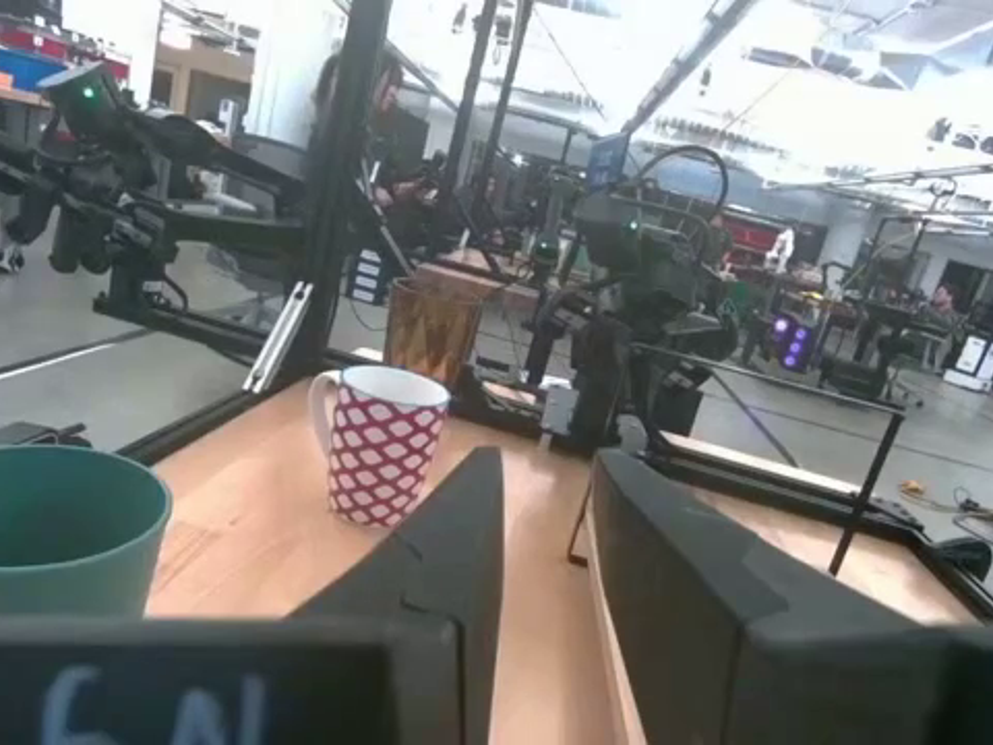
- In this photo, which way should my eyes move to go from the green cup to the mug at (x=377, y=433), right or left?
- Right.
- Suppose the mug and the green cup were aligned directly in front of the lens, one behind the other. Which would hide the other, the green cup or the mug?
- The green cup.
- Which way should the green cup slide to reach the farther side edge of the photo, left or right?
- Right.
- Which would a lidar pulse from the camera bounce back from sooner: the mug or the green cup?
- The green cup.
